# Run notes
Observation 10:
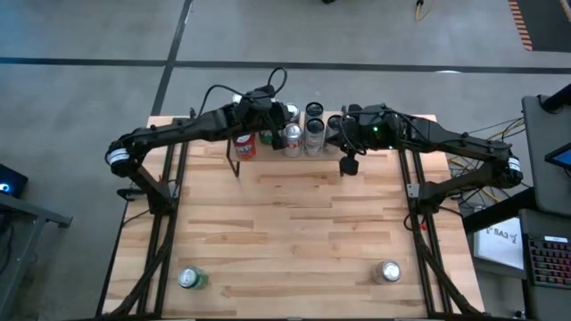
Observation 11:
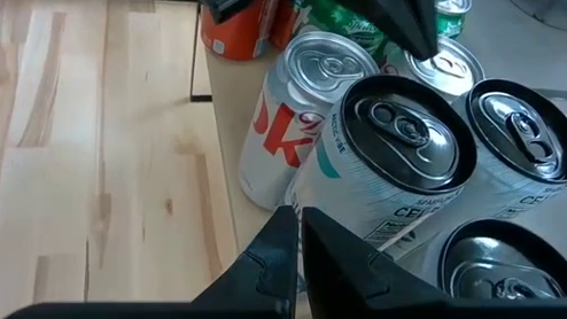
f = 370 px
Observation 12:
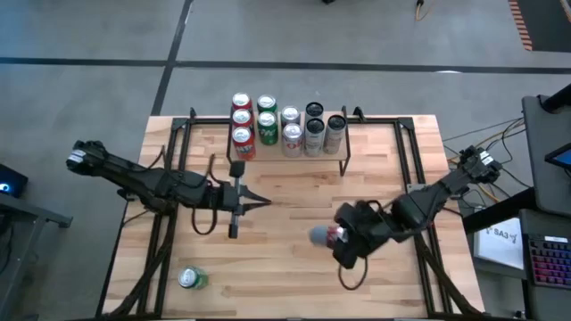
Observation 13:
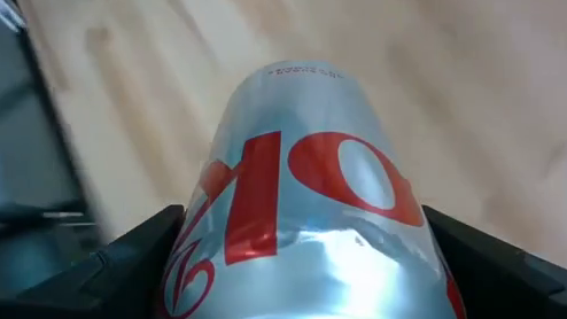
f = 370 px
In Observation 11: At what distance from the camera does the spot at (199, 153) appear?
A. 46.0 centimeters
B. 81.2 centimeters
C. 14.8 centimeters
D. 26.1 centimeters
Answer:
A
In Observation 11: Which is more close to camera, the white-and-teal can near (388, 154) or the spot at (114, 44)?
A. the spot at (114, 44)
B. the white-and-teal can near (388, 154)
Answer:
B
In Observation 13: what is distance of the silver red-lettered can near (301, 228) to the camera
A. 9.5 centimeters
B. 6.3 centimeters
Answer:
B
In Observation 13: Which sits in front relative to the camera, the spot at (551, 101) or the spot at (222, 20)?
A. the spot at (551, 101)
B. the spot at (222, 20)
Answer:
A
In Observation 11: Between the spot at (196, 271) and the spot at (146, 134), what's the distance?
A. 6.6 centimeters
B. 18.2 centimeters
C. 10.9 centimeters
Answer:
B
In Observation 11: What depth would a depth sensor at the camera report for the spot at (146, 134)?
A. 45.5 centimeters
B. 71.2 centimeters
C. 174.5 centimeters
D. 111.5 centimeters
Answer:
A
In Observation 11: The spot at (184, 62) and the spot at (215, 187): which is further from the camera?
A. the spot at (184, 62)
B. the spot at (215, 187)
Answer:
A
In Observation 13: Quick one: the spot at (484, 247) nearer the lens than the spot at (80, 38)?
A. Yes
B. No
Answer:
A
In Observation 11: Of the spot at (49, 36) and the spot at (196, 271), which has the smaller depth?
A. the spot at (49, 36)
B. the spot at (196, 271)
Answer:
B
